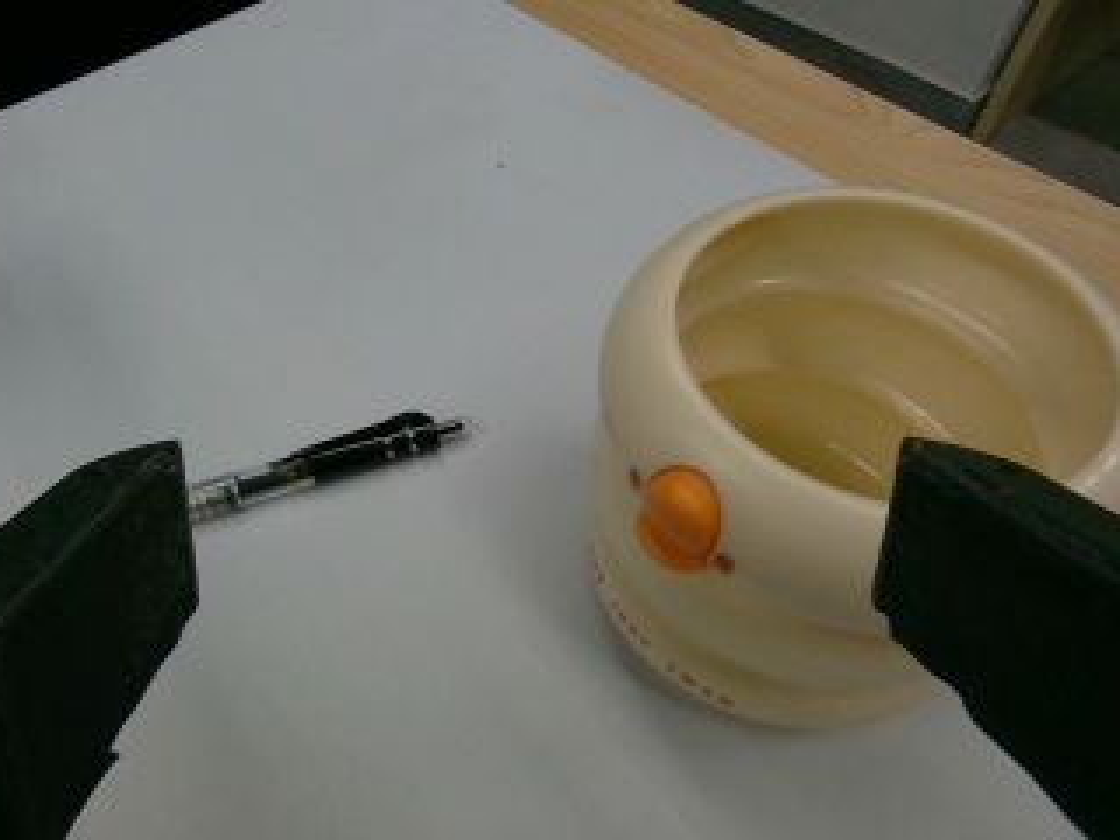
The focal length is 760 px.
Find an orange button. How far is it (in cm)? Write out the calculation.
Location: (677, 526)
Edge pixels: (679, 467), (679, 568)
Size in pixels = 568 - 467 = 101 px
True size ≈ 1.9 cm
Depth = focal length * true size / size in pixels = 760 * 1.9 / 101 = 14.3 cm
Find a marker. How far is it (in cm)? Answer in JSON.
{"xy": [411, 435], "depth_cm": 24.8}
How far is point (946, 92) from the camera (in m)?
1.256
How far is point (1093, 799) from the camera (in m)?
0.065
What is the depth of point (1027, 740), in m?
0.071
